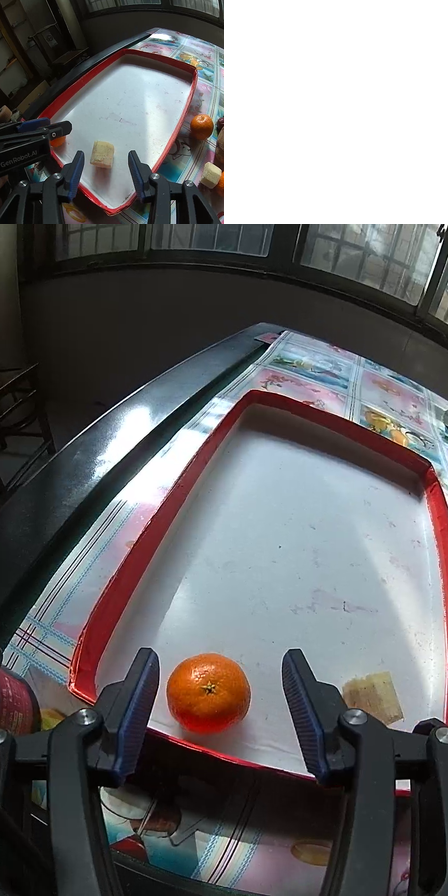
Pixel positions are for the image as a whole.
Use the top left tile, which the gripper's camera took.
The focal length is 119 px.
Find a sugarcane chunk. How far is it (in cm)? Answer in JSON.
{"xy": [102, 154], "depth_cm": 12.6}
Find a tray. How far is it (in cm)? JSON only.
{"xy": [186, 105], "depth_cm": 13.8}
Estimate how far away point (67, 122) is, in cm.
14.6
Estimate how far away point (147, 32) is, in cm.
41.4
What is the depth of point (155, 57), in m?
0.231
